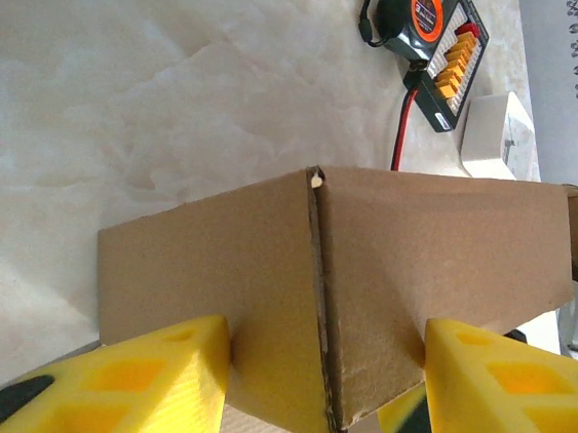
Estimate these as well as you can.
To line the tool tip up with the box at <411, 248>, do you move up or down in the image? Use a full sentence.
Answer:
As shown by the wrist cam, the gripper reaches the box at <411, 248> in aim by moving up.
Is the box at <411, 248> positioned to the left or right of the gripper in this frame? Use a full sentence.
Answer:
With respect to the fingers, the box at <411, 248> is located on the right.
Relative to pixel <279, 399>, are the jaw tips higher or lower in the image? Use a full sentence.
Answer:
The jaw tips are higher in the image.
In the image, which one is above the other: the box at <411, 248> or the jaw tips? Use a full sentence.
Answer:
The box at <411, 248> appears above the jaw tips in the image.
